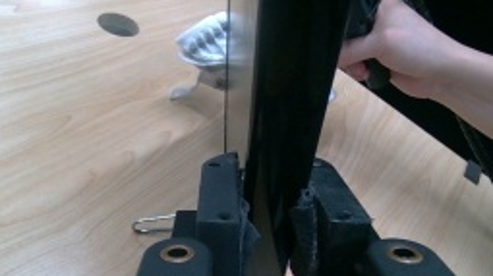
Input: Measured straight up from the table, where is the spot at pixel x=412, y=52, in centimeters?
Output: Its height is 13.7 centimetres.
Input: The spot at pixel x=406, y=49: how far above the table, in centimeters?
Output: Its height is 13.6 centimetres.
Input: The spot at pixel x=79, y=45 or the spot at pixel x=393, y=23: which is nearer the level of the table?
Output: It's the spot at pixel x=79, y=45.
